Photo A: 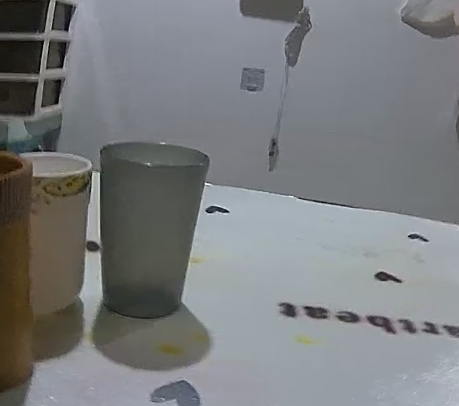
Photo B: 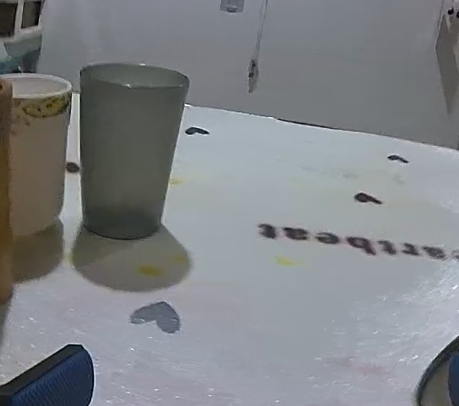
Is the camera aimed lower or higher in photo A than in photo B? Higher.
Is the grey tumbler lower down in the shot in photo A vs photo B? Yes.
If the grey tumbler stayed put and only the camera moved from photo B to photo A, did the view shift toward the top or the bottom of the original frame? The top.
